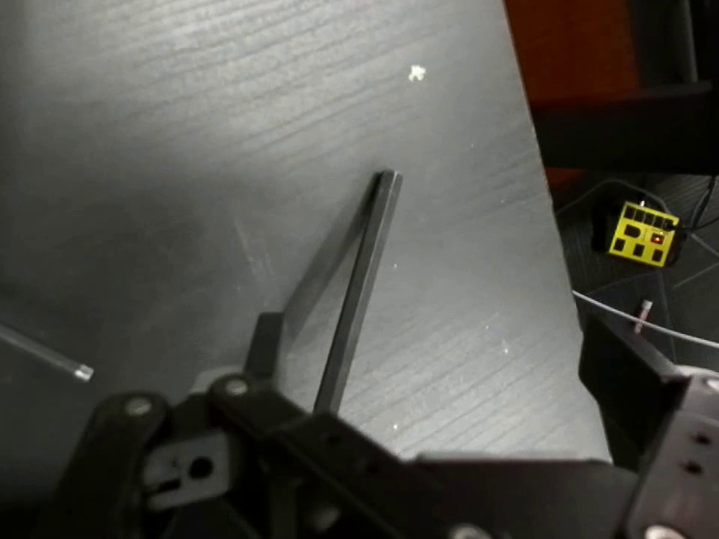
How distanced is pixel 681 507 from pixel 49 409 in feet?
0.607

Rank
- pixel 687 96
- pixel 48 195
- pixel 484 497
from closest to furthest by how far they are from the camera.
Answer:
pixel 484 497, pixel 48 195, pixel 687 96

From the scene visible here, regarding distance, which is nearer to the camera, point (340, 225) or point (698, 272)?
point (340, 225)

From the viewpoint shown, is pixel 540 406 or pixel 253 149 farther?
pixel 540 406

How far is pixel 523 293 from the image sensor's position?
9.69 inches

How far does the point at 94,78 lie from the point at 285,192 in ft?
0.234

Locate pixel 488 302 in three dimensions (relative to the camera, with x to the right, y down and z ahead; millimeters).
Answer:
(55, 14, 240)

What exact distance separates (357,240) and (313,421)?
12.3cm

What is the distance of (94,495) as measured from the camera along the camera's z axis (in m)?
0.083

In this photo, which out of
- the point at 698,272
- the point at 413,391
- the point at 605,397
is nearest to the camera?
the point at 605,397

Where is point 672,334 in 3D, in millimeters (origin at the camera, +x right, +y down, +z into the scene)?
(723, 150, 1317)

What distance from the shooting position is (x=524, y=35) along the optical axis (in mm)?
1165

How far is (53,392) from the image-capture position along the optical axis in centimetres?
18.3

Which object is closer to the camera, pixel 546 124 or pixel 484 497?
pixel 484 497

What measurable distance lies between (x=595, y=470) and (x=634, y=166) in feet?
2.059

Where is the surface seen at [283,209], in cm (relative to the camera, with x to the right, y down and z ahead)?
(-2.8, -2.2, 19.9)

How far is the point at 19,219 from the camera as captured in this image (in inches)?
6.64

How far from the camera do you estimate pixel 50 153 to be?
16.8 cm

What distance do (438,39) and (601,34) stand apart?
3.924ft

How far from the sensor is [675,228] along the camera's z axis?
123.2 cm

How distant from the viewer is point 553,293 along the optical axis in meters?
0.252

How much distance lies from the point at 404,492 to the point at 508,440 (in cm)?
19.9

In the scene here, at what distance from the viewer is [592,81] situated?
1.234m
